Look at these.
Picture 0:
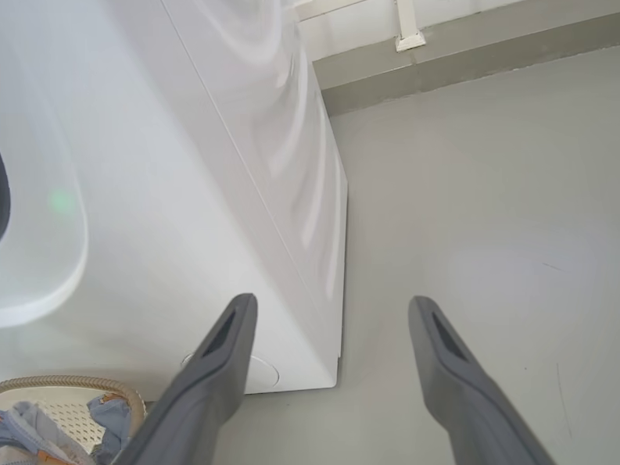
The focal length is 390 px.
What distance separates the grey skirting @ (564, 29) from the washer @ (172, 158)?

36.8 inches

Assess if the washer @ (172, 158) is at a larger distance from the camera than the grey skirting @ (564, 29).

no

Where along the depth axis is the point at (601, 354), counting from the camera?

15.1 inches

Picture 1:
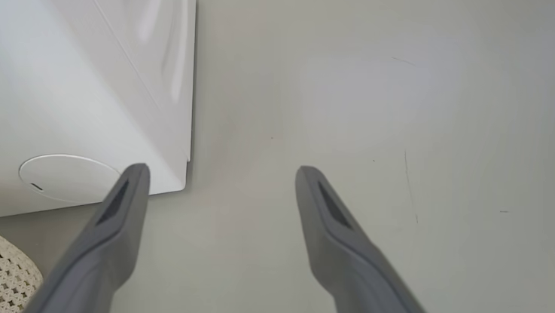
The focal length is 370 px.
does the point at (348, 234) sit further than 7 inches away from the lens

no

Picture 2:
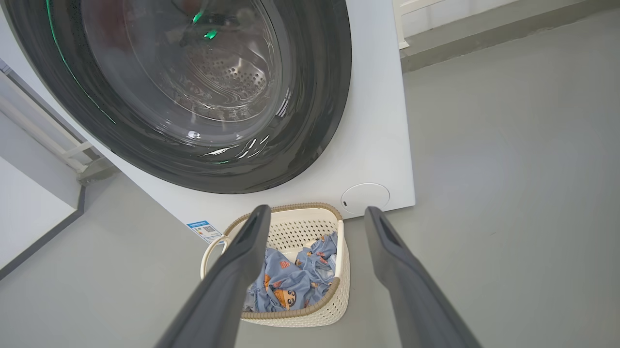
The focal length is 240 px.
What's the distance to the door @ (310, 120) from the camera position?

14.5 inches

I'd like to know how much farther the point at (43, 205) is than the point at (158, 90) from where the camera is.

32.1 inches

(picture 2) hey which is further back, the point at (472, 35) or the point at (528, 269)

the point at (472, 35)

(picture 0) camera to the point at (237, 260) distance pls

11.7 inches

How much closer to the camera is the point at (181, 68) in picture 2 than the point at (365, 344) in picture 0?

3.0 inches

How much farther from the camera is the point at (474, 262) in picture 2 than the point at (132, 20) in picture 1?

4.8 inches

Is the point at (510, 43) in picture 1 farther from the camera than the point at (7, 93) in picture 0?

yes

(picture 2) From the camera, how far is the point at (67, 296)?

31.6 inches

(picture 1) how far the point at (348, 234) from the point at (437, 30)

19.1 inches

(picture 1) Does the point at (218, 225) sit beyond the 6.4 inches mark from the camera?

yes

